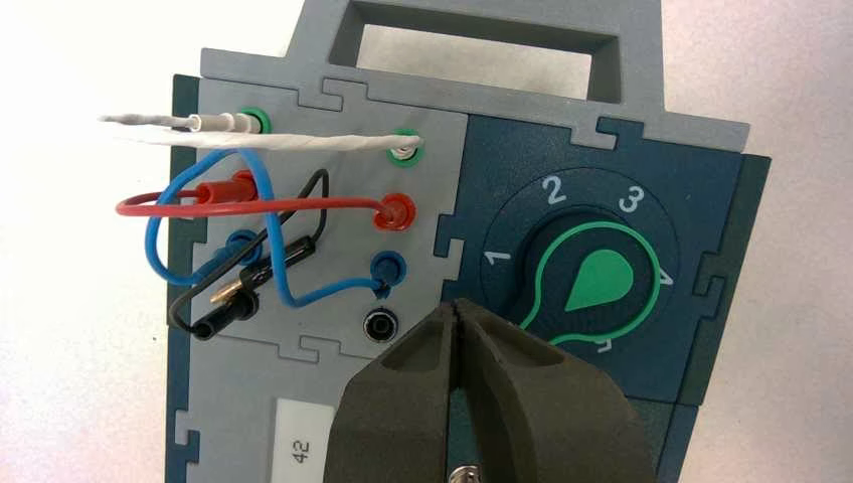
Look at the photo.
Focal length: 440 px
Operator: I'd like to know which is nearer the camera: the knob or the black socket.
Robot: knob
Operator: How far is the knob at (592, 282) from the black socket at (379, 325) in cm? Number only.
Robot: 8
